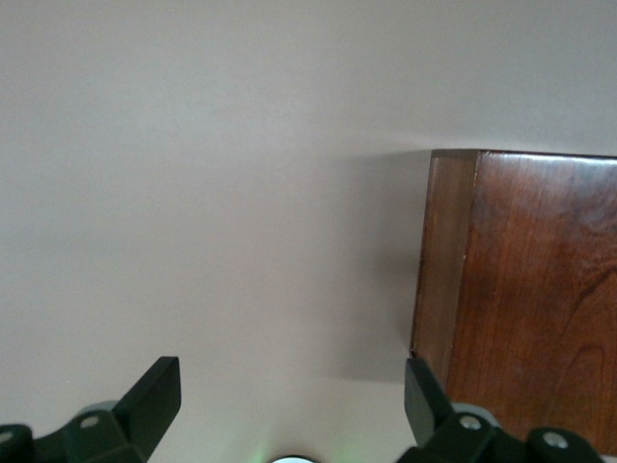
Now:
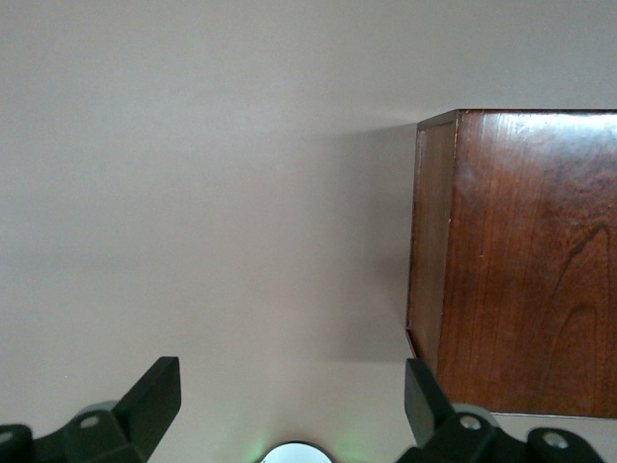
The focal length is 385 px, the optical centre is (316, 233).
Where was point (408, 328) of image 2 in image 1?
[412, 351]
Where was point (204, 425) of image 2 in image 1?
[204, 436]
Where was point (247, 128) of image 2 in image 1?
[263, 146]
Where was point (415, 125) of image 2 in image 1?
[430, 151]
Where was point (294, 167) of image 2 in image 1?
[307, 187]
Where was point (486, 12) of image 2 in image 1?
[505, 44]
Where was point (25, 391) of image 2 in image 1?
[27, 394]
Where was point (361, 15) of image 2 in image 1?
[381, 41]
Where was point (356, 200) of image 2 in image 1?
[367, 222]
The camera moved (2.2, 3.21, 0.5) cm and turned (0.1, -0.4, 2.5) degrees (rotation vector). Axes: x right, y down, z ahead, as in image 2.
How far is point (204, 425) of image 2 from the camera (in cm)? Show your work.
Same point in image 1: (204, 436)
Lens distortion: small
Corrected for the turn = (204, 436) rotated by (-0.1, 0.4, -2.5) degrees = (216, 441)
Disparity in y = 441 - 425 = 16 px
Pixels from centre = 441 - 233 = 208 px
Depth = (focal length · move down - pixels from centre · move ahead) / disparity = (385 · 3.21 - 208 · 0.5) / 16 = (1235.85 - 104) / 16 = 1131.85 / 16 = 70.7 cm
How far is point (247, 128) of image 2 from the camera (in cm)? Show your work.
Same point in image 1: (263, 146)
Lens distortion: small
Corrected for the turn = (263, 146) rotated by (-0.1, 0.4, -2.5) degrees = (262, 149)
Disparity in y = 149 - 128 = 21 px
Pixels from centre = 149 - 233 = -84 px
Depth = (focal length · move down - pixels from centre · move ahead) / disparity = (385 · 3.21 - (-84) · 0.5) / 21 = (1235.85 - (-42)) / 21 = 1277.85 / 21 = 60.8 cm
